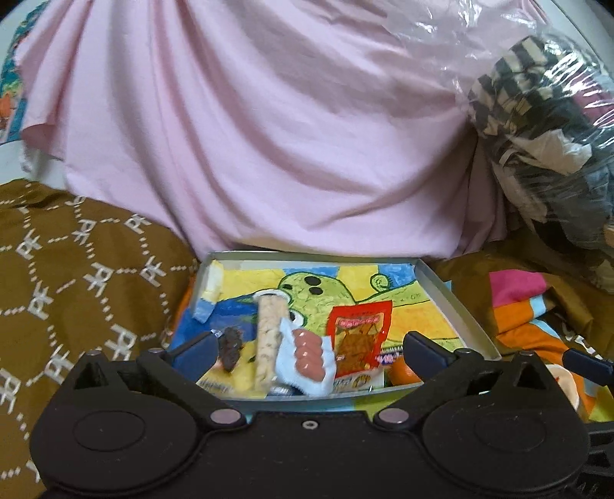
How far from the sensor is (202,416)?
2.31 inches

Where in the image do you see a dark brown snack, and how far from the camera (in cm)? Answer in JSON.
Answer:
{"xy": [231, 345], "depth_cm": 27.9}

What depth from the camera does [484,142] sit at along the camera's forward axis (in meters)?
0.39

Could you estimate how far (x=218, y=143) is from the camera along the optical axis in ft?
1.25

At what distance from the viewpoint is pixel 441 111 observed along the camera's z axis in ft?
1.50

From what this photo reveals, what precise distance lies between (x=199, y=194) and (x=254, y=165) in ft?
0.30

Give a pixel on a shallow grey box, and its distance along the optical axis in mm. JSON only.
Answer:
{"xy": [441, 291], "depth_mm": 402}

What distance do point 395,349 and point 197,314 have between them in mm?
226

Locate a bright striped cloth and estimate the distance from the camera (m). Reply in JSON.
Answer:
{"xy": [526, 307], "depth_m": 0.311}

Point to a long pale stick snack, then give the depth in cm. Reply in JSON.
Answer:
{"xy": [266, 338], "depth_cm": 28.1}

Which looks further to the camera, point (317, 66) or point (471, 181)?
point (471, 181)

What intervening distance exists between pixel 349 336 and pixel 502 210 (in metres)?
0.44

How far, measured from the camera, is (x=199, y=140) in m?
0.37

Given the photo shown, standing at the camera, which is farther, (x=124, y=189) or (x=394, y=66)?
(x=394, y=66)

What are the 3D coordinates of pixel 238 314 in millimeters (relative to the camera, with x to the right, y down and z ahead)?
(-89, 62, 347)

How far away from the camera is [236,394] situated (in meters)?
0.22

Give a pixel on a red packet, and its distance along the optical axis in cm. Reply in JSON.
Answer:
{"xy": [360, 338], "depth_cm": 30.8}

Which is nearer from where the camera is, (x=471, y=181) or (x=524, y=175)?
(x=524, y=175)

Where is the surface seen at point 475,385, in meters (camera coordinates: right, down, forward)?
(0.053, 0.039, 0.075)

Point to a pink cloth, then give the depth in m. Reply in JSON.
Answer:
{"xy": [269, 134], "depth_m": 0.395}

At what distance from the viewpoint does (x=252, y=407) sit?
219 millimetres

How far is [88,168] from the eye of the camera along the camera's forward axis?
320 mm

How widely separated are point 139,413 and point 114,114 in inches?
17.57
